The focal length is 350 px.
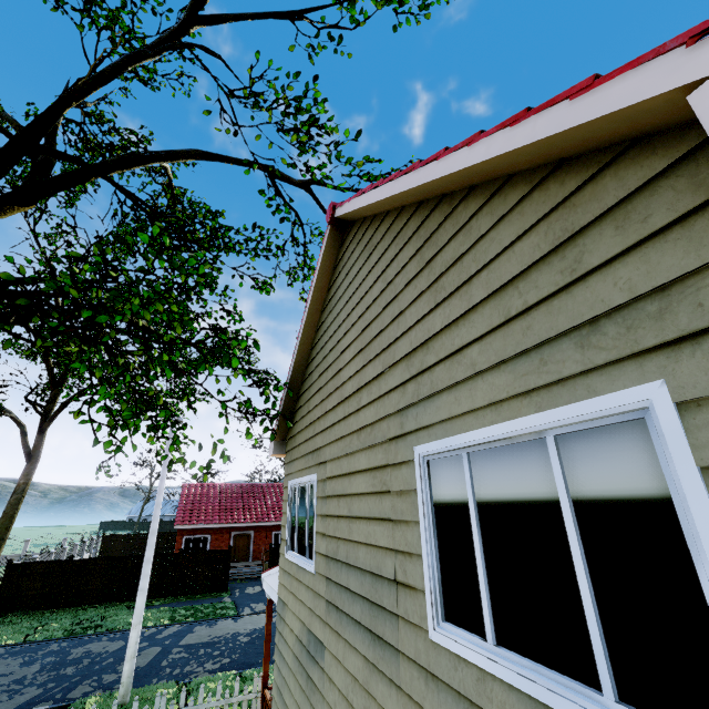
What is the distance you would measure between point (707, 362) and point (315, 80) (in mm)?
8678

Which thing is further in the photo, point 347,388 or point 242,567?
point 242,567

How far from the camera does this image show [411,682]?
279cm

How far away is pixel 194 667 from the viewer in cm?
1257

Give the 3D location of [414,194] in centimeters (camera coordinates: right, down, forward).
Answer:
(59, -158, 349)

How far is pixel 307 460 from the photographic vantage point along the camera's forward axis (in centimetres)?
635

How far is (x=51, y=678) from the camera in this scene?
1197cm

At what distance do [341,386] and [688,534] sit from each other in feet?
13.4

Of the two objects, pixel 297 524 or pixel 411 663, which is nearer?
pixel 411 663

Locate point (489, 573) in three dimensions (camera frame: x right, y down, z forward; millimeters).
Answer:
(869, 1413, 2289)

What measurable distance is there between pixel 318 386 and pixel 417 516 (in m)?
3.56

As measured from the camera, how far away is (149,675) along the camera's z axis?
39.6ft

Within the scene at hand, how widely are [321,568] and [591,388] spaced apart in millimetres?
4547

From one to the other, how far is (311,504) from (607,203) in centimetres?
565

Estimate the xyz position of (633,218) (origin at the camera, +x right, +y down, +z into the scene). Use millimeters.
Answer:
(1335, -650, 1698)

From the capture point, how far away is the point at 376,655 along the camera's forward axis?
10.9ft

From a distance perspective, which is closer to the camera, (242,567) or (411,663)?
(411,663)

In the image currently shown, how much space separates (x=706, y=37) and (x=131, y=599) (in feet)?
94.4

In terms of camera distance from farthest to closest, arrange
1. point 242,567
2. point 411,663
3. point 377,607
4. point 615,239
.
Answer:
point 242,567 → point 377,607 → point 411,663 → point 615,239

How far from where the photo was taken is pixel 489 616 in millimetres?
2213

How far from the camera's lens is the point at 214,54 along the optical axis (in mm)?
7031

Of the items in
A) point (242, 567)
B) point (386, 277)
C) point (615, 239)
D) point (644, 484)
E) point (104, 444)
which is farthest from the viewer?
point (242, 567)

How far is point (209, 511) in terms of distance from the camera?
29.9 metres
